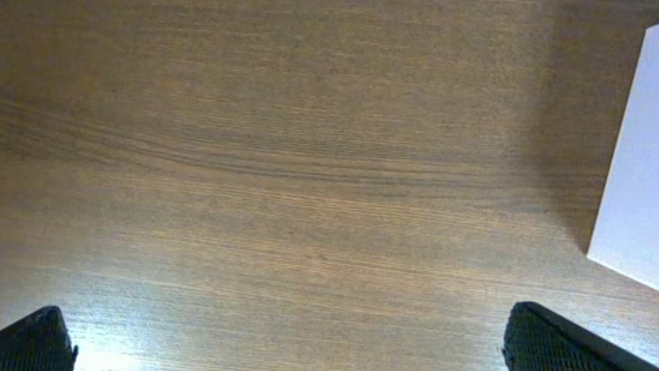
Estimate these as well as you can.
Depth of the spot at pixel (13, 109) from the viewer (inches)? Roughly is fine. 16 inches
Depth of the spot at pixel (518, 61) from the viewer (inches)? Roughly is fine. 15 inches
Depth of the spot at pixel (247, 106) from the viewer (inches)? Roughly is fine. 15 inches
